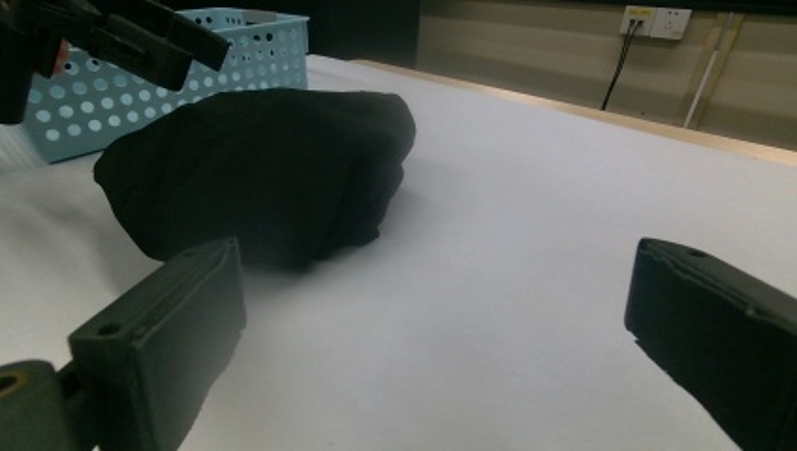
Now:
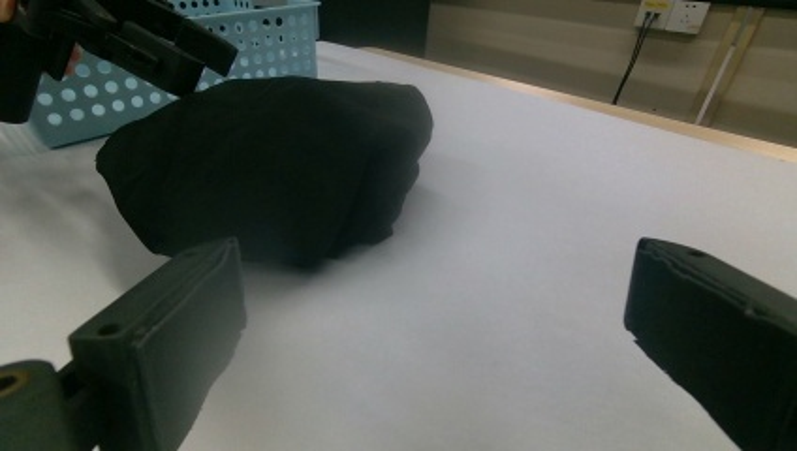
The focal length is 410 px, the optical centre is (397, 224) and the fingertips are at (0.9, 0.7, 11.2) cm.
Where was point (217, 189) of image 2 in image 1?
[209, 195]
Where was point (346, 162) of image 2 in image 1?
[331, 166]
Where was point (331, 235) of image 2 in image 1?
[319, 237]
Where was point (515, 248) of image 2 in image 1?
[500, 247]
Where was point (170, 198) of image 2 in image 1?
[164, 204]
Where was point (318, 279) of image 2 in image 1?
[308, 279]
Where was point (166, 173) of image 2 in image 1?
[160, 181]
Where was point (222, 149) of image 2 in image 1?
[213, 156]
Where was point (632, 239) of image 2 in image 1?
[626, 239]
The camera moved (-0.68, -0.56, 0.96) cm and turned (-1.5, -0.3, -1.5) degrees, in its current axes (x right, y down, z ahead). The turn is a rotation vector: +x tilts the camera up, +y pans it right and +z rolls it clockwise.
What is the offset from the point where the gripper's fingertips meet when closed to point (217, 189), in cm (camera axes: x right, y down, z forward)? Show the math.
Match in image 1: (209, 195)
Lens distortion: small
With the camera's turn undone = (209, 195) rotated by (1.5, 0.3, 1.5) degrees = (212, 179)
Disparity in y = 179 - 189 = -10 px
Pixels from centre = 179 - 224 = -45 px
Depth = (focal length * move down - pixels from centre * move ahead) / disparity = (410 * (-0.56) - (-45) * 0.96) / (-10) = (-229.6 - (-43.2)) / (-10) = -186.4 / (-10) = 18.6 cm
Right of the camera = (x - centre x) * depth / focal length = (217 - 397) * 18.6 / 410 = -8.2 cm
Down from the camera = (y - centre y) * depth / focal length = (189 - 224) * 18.6 / 410 = -1.6 cm
Offset = (right, down, depth) - fingertips = (-8.2, -1.6, 18.6) - (0.9, 0.7, 11.2) = (-9.1, -2.3, 7.4) cm
Is that point where the fingertips would close? no
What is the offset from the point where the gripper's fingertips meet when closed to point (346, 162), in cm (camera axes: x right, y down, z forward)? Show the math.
Match in image 1: (331, 166)
Lens distortion: small
With the camera's turn undone = (331, 166) rotated by (1.5, 0.3, 1.5) degrees = (335, 153)
Disparity in x = 335 - 346 = -11 px
Pixels from centre = 335 - 397 = -62 px
Depth = (focal length * move right - pixels from centre * move ahead) / disparity = (410 * (-0.68) - (-62) * 0.96) / (-11) = (-278.8 - (-59.52)) / (-11) = -219.28 / (-11) = 19.9 cm
Right of the camera = (x - centre x) * depth / focal length = (346 - 397) * 19.9 / 410 = -2.5 cm
Down from the camera = (y - centre y) * depth / focal length = (162 - 224) * 19.9 / 410 = -3.0 cm
Offset = (right, down, depth) - fingertips = (-2.5, -3.0, 19.9) - (0.9, 0.7, 11.2) = (-3.4, -3.7, 8.7) cm
Is that point where the fingertips would close? no
